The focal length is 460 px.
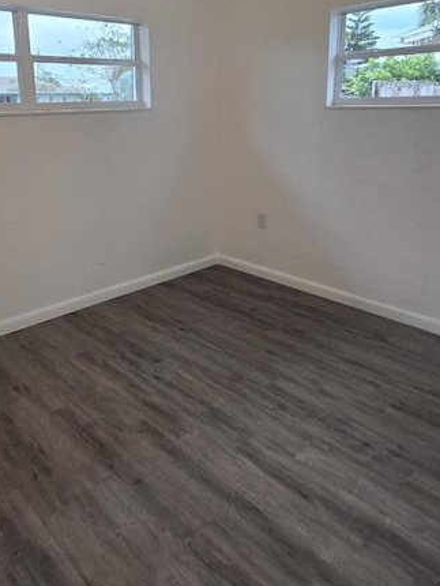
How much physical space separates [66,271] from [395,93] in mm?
2525

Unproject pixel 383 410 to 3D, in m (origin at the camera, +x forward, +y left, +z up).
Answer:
(2.49, -0.74, -0.51)

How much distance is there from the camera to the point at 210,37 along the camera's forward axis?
3.58 metres

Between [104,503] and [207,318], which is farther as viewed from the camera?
[207,318]

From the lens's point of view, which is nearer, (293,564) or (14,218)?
(293,564)

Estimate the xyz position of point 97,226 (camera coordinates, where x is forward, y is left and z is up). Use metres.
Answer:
(3.28, 0.91, 0.50)

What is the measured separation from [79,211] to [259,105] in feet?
5.52

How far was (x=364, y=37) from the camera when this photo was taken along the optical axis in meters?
2.99

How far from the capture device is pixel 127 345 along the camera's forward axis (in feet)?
9.53

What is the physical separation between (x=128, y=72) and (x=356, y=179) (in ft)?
6.04

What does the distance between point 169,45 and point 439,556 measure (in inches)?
130

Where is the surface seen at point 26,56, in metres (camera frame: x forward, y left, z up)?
(2.55, 1.23, 1.49)

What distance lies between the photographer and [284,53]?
3280mm

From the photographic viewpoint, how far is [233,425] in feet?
7.60

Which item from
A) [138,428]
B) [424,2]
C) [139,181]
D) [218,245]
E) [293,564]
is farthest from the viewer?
[218,245]

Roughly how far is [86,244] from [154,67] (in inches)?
57.3

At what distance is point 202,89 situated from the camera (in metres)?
3.67

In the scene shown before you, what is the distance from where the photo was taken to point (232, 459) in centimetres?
212

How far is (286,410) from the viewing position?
8.01 ft

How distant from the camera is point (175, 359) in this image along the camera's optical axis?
280cm

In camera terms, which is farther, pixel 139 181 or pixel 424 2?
pixel 139 181

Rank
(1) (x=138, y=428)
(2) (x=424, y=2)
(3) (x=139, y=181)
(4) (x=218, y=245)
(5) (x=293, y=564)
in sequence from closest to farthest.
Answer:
(5) (x=293, y=564), (1) (x=138, y=428), (2) (x=424, y=2), (3) (x=139, y=181), (4) (x=218, y=245)

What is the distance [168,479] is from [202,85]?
2977mm
